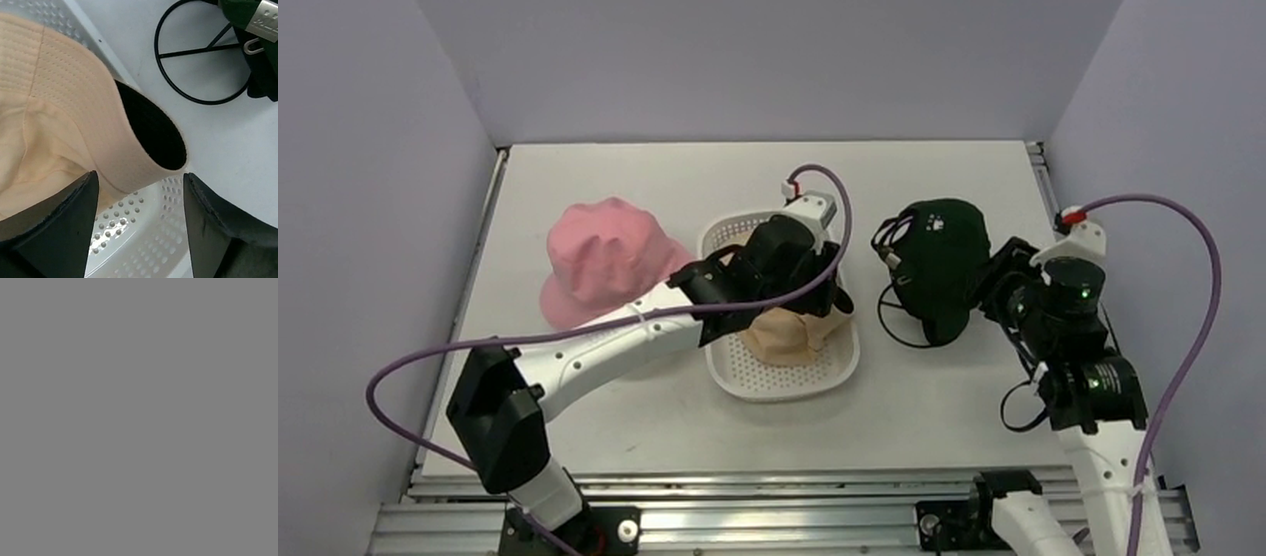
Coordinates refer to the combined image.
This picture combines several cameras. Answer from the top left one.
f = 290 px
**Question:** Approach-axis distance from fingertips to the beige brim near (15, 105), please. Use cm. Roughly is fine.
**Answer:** about 8cm

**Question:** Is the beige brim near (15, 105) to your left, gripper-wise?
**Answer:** yes

